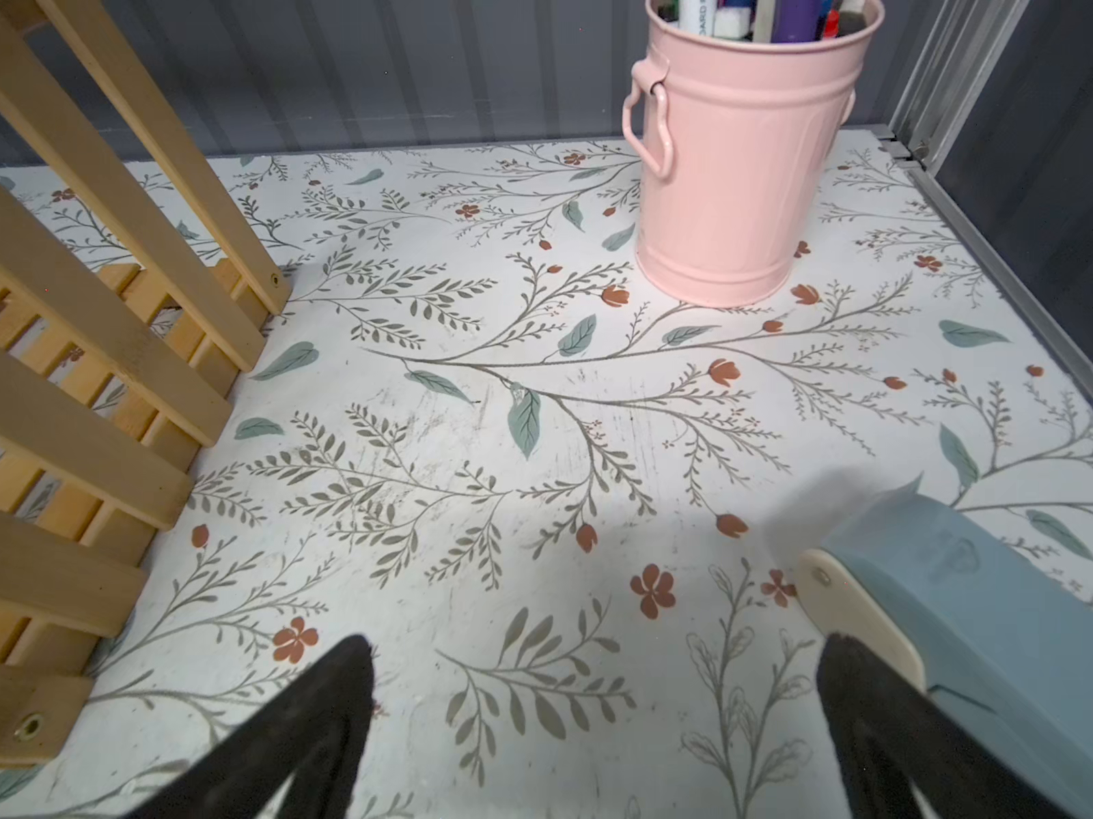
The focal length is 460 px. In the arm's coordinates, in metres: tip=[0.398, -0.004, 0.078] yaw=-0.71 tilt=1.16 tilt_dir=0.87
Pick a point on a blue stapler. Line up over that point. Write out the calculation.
Blue stapler: pixel (1085, 714)
Going straight down, the gripper lands at: (610, 719)
Error right in the picture ≈ 0.111 m
Error up in the picture ≈ -0.005 m
Picture right, in the arm's axes = (cos(yaw), sin(yaw)) = (cos(-0.71), sin(-0.71)) = (0.758, -0.652)
Picture up, in the arm's axes = (-sin(yaw), cos(yaw)) = (0.652, 0.758)
Move = error right × picture right + error up × picture up = 0.111 × (0.758, -0.652) + (-0.005) × (0.652, 0.758) = (0.081, -0.076) m
Goal = tip + move = (0.398, -0.004) + (0.081, -0.076) = (0.479, -0.080) m
Length of the move = √(0.081² + (-0.076)²) = 0.111 m
Lined up before moving (within 0.02 m)? 0.111 ≥ 0.02, so no
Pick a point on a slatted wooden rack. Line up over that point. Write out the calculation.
Slatted wooden rack: pixel (170, 416)
Going straight down, the gripper lands at: (610, 719)
Error right in the picture ≈ -0.177 m
Error up in the picture ≈ 0.089 m
Picture right, in the arm's axes = (cos(yaw), sin(yaw)) = (cos(-0.71), sin(-0.71)) = (0.758, -0.652)
Picture up, in the arm's axes = (-sin(yaw), cos(yaw)) = (0.652, 0.758)
Move = error right × picture right + error up × picture up = -0.177 × (0.758, -0.652) + 0.089 × (0.652, 0.758) = (-0.076, 0.183) m
Goal = tip + move = (0.398, -0.004) + (-0.076, 0.183) = (0.322, 0.179) m
Length of the move = √((-0.076)² + 0.183²) = 0.198 m
Lined up before moving (within 0.02 m)? 0.198 ≥ 0.02, so no
